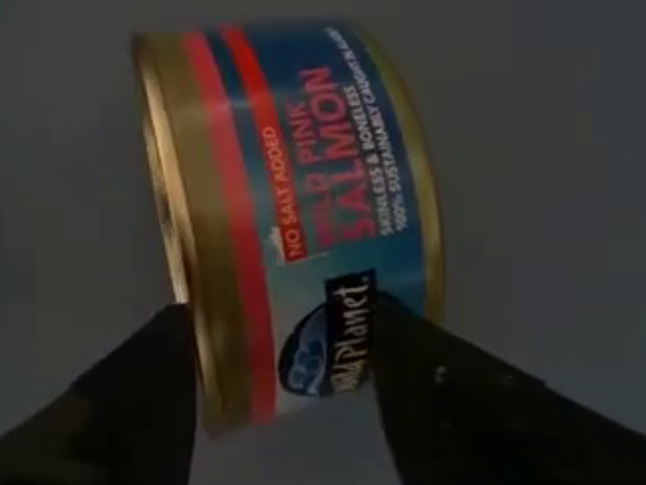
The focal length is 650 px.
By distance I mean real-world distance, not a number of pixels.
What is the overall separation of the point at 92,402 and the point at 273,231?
42 mm

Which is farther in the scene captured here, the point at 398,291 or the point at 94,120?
the point at 94,120

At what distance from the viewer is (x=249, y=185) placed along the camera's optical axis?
0.099 m

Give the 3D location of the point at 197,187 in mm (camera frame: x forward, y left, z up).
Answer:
(97, 19, 8)

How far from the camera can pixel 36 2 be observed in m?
0.178

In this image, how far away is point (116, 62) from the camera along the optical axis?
181 millimetres

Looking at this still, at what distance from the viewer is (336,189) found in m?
0.103

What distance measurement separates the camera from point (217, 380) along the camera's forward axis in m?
0.104

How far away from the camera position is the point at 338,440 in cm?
19.0

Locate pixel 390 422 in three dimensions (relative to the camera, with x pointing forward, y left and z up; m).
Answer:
(0.098, -0.009, -0.026)

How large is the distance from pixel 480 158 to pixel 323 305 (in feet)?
0.333

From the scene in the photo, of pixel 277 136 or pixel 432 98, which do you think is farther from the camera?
pixel 432 98

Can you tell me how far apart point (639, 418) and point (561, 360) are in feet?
0.088

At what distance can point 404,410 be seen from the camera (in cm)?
9.2

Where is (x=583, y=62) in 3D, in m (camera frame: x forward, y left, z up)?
(0.190, -0.072, 0.051)

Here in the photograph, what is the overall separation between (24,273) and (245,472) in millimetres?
88

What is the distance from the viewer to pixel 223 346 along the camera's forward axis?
0.332 ft

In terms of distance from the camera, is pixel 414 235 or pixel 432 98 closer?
pixel 414 235

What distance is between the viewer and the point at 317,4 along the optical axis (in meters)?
0.184

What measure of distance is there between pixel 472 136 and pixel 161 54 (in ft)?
0.357

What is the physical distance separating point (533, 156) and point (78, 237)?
0.435ft
